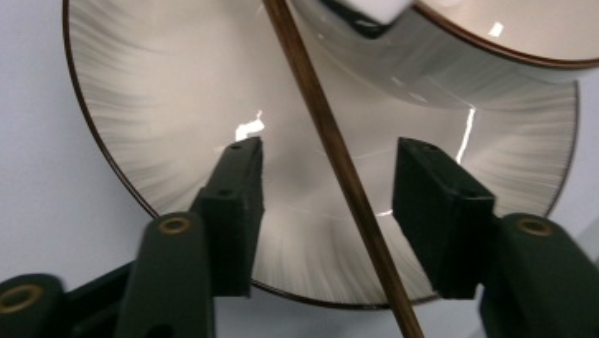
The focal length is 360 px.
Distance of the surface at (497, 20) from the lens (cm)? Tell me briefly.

13.3 centimeters, roughly.

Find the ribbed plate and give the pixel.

(159, 88)

